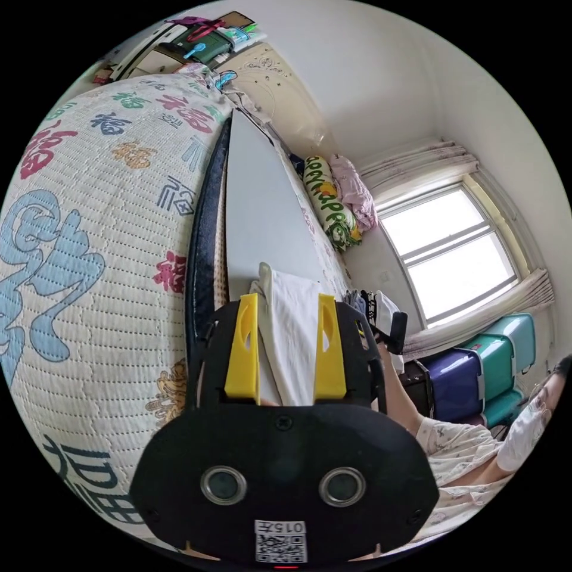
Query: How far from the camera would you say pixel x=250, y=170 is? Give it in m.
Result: 0.486 m
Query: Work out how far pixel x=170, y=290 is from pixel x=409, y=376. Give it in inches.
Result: 54.4 in
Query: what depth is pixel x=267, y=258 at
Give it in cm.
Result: 38.2 cm
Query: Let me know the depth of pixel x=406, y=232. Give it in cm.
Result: 188.6 cm
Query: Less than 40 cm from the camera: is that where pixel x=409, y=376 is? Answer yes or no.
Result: No
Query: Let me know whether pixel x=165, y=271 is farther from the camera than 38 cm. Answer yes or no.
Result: No
